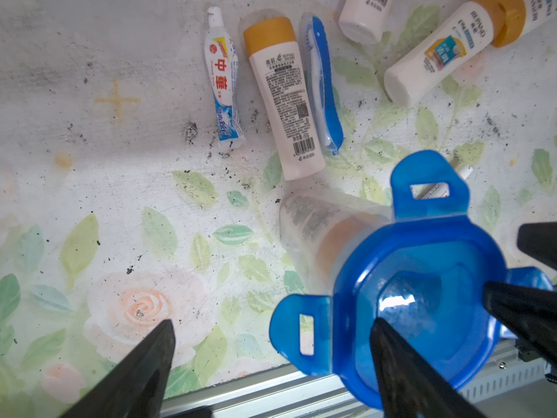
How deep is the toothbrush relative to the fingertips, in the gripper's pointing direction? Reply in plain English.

164 mm forward.

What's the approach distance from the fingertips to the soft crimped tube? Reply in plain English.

145 mm forward.

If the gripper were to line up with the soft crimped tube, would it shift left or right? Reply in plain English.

The soft crimped tube? left.

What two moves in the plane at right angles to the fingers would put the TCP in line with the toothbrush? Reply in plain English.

I'd say 38 mm right and 81 mm up.

